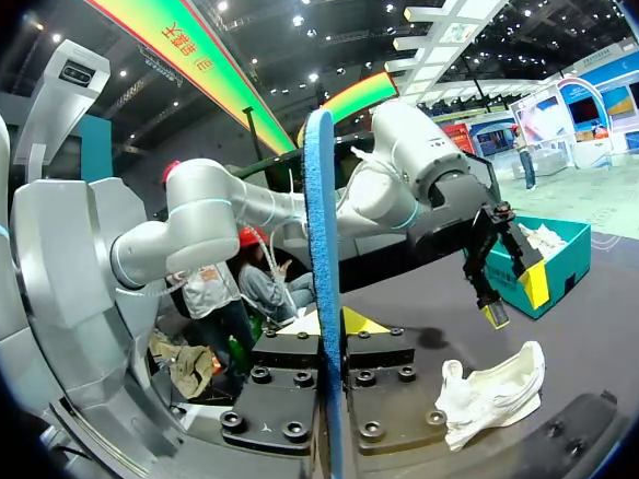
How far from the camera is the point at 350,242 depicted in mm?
2693

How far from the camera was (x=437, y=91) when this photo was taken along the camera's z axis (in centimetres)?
534.8

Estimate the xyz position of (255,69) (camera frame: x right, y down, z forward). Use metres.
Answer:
(-1.456, -3.632, 3.895)

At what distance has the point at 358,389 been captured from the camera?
2.50 inches

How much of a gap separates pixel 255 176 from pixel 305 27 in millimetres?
3276

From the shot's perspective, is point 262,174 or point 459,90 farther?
point 459,90

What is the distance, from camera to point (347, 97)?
492.1 centimetres

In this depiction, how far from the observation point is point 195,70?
3.174m

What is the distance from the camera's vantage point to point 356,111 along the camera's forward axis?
502.2 cm

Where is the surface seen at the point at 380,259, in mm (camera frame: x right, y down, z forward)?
(727, 247, 2725)

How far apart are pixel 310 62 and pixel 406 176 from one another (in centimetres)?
548.0

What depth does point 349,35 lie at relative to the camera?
3434 millimetres

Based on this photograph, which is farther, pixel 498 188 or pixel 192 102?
pixel 192 102

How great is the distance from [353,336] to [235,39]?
490.4 cm

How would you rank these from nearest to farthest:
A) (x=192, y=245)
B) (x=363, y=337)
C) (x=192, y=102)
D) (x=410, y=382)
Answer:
(x=410, y=382) < (x=363, y=337) < (x=192, y=245) < (x=192, y=102)

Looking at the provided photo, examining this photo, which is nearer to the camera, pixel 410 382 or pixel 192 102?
pixel 410 382

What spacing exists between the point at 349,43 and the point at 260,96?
2487 mm

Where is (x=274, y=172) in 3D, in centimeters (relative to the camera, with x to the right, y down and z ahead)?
(-56.2, -81.6, 272.1)

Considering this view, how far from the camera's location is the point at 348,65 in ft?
14.562

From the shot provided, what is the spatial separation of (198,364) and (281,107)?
5952 mm

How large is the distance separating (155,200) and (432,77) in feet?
27.227

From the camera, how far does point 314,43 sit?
11.543ft

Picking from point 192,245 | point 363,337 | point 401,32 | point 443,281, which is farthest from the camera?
point 401,32
